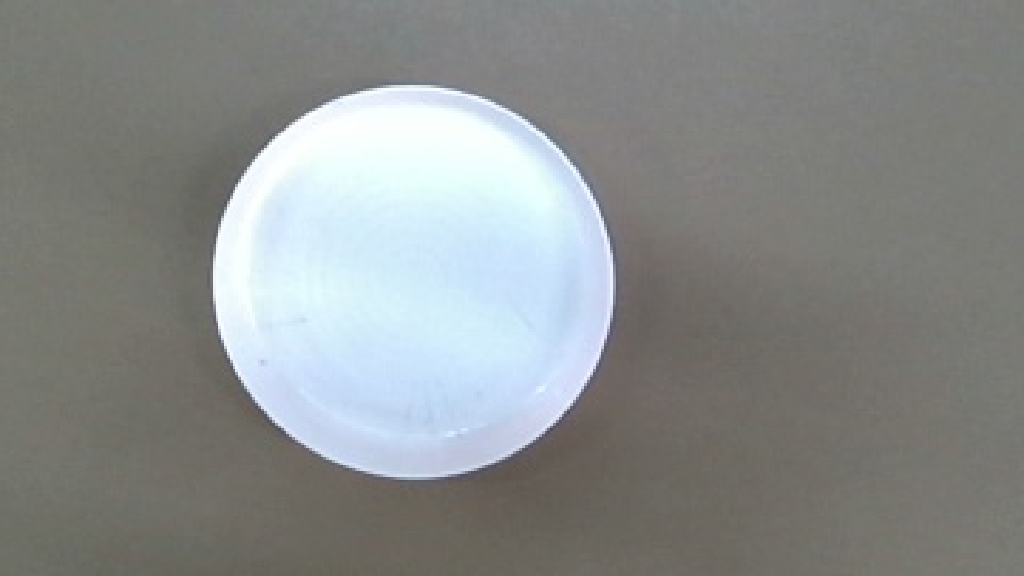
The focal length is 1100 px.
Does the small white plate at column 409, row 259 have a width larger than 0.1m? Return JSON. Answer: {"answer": true}
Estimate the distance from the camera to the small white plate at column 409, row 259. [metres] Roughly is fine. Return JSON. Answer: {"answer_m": 0.52}
